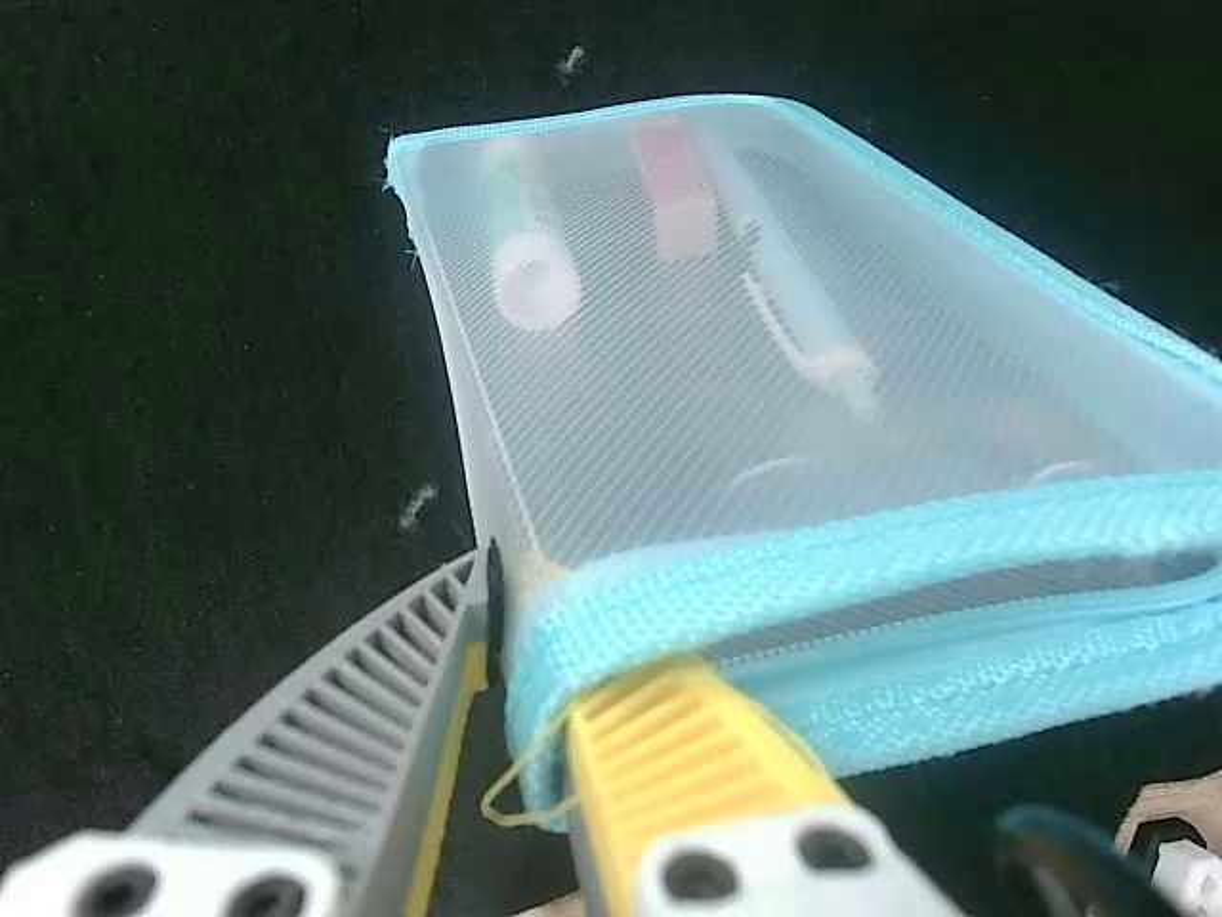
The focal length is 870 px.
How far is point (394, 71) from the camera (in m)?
0.286
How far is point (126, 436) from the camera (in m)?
0.276
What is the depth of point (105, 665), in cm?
27.1
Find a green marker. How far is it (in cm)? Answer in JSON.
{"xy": [527, 268], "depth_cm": 22.6}
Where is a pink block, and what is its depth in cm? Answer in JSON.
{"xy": [671, 191], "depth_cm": 25.4}
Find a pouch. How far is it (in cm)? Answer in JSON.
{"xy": [764, 383], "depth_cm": 20.0}
